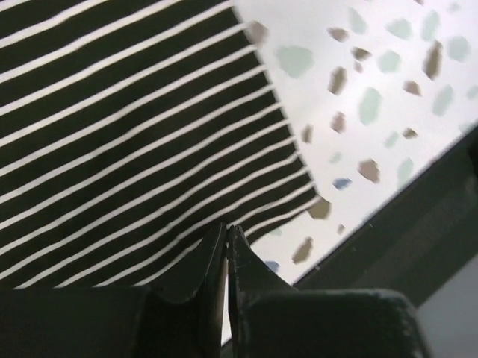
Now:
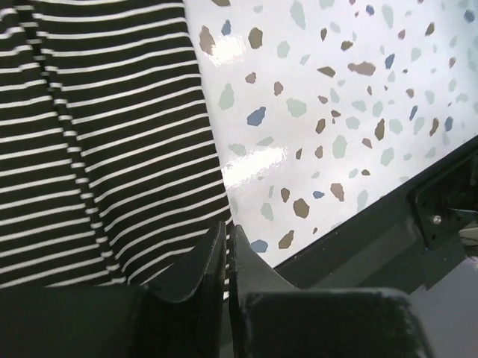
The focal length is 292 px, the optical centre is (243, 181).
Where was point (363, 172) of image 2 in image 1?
[405, 134]
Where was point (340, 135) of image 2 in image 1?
[369, 87]
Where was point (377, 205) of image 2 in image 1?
[426, 175]
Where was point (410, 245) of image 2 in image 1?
[469, 212]
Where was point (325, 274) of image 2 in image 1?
[357, 275]
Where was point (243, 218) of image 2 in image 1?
hidden
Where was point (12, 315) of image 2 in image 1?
on the gripper
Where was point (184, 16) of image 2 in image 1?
out of view
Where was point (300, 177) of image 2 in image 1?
[313, 167]
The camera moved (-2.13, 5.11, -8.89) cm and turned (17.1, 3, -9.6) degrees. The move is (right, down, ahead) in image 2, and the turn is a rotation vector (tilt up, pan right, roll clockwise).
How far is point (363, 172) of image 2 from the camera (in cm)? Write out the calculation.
Match in image 1: (405, 134)
Lens distortion: small
Corrected for the turn = (405, 134) rotated by (-17.1, -3, 9.6) degrees = (385, 248)
Shift in y = 248 − 172 = 76 px
Pixels from centre = 248 − 181 = 67 px
Depth = (focal length × move down − pixels from centre × move ahead) ÷ shift = (292 × 5.11 − 67 × (-8.89)) ÷ 76 = (1492.12 − (-595.63)) ÷ 76 = 2087.75 ÷ 76 = 27.5 cm
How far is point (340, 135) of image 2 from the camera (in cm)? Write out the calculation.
Match in image 1: (369, 87)
Lens distortion: small
Corrected for the turn = (369, 87) rotated by (-17.1, -3, 9.6) degrees = (353, 197)
Shift in y = 197 − 135 = 62 px
Pixels from centre = 197 − 181 = 16 px
Depth = (focal length × move down − pixels from centre × move ahead) ÷ shift = (292 × 5.11 − 16 × (-8.89)) ÷ 62 = (1492.12 − (-142.24)) ÷ 62 = 1634.36 ÷ 62 = 26.4 cm
